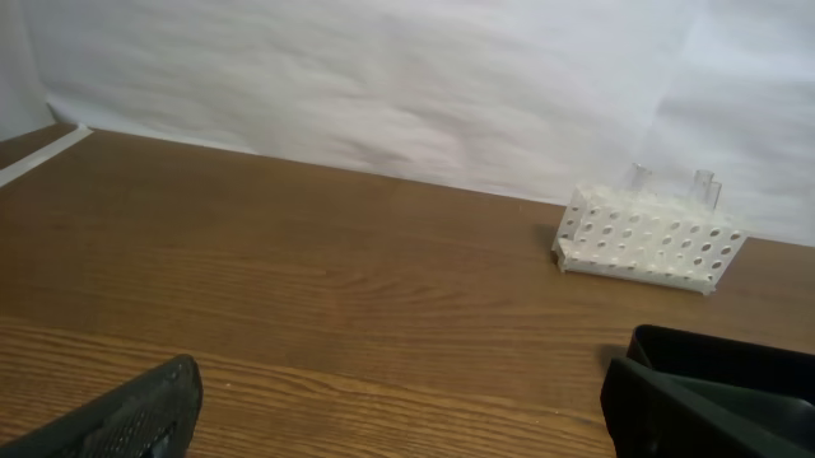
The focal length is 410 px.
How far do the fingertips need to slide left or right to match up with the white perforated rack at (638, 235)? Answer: 238 mm right
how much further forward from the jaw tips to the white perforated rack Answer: 340 mm
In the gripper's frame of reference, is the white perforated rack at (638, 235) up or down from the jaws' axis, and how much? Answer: 130 mm down
